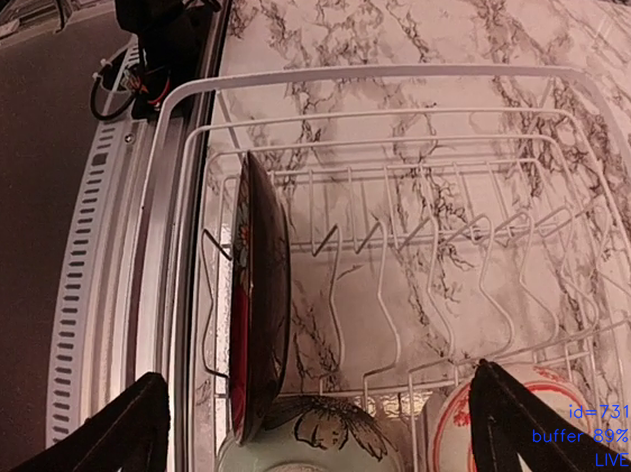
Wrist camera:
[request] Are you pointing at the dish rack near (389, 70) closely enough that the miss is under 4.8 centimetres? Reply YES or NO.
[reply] NO.
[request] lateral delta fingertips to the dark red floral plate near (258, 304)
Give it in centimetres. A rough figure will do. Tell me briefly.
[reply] For the dark red floral plate near (258, 304): 2 centimetres left.
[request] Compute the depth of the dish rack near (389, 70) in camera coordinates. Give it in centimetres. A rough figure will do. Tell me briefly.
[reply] Close to 24 centimetres.
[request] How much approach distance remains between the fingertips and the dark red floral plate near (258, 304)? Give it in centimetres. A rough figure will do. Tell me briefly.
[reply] 4 centimetres more.
